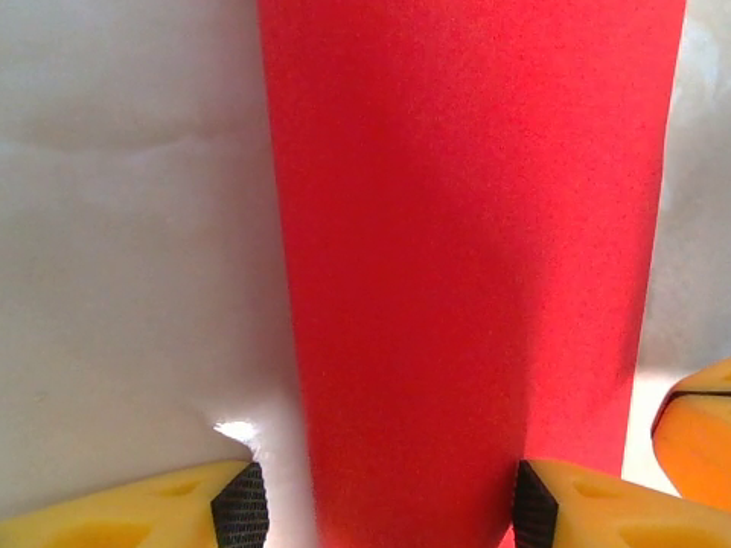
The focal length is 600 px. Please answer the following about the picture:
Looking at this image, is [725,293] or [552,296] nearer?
[552,296]

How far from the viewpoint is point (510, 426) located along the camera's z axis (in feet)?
0.365

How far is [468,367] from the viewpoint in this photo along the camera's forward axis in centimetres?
10.2

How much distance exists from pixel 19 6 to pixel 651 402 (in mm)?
152

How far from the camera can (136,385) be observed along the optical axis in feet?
0.261

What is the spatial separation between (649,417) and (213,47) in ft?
0.453

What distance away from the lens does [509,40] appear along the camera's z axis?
0.288 feet

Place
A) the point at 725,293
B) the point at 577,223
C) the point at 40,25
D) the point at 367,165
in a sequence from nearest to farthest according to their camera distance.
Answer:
the point at 40,25, the point at 367,165, the point at 577,223, the point at 725,293

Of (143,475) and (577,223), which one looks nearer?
(143,475)

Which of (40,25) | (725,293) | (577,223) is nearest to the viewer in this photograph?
(40,25)

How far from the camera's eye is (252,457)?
0.092 m

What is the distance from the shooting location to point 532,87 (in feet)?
0.304

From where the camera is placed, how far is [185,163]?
74mm

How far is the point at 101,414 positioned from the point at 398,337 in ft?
0.142

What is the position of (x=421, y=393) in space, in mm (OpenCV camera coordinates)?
(9, 20, 99)

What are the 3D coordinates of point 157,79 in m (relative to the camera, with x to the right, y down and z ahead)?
(-0.024, -0.022, 0.069)

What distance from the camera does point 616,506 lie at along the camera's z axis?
73 millimetres

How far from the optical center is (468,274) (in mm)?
97

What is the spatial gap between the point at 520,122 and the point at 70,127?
2.50 inches

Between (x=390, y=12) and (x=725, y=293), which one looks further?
(x=725, y=293)

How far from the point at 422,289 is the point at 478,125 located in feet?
0.087

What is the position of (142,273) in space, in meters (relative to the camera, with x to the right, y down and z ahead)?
(-0.028, 0.000, 0.075)

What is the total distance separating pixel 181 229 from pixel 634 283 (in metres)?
0.095
